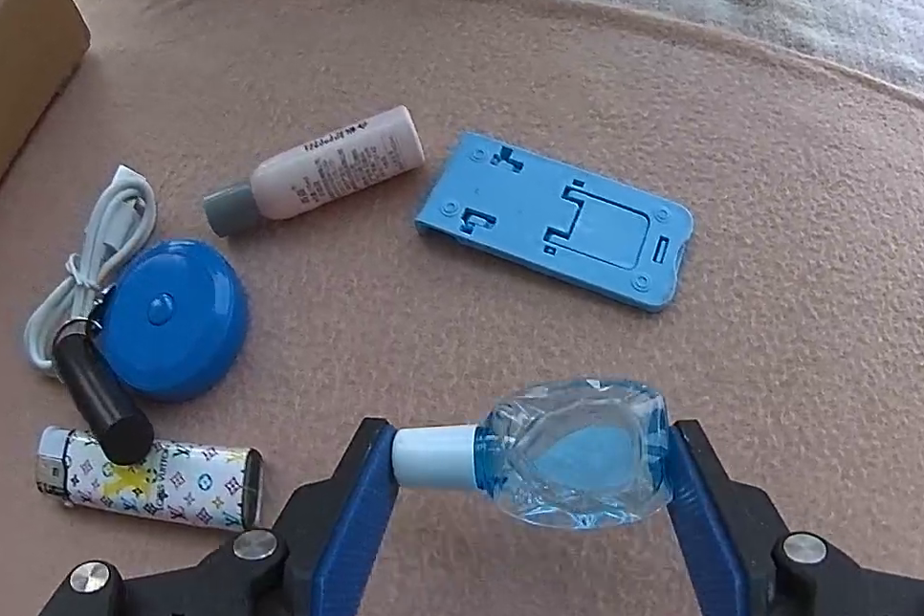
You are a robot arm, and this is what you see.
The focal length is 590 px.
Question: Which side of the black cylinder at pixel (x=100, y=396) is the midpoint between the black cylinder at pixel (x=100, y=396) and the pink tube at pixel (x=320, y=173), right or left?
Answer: right

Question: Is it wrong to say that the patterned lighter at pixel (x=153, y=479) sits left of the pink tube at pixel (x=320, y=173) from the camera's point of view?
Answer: no

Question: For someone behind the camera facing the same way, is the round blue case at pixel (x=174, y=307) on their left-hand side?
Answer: yes

